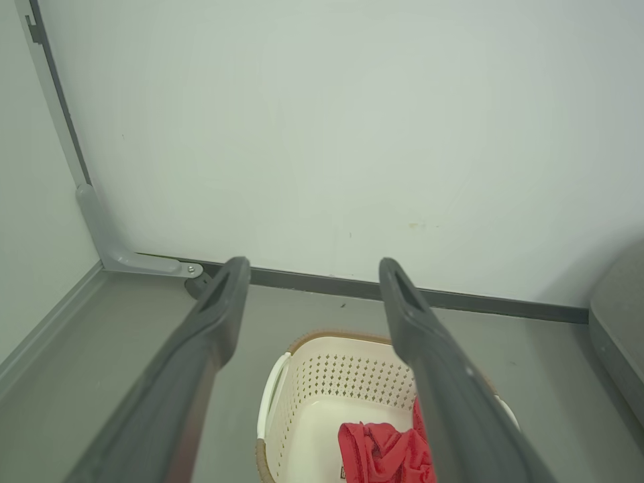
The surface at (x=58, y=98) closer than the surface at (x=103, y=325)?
yes
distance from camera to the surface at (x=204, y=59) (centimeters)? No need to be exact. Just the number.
51
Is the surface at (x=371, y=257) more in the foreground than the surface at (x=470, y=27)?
no
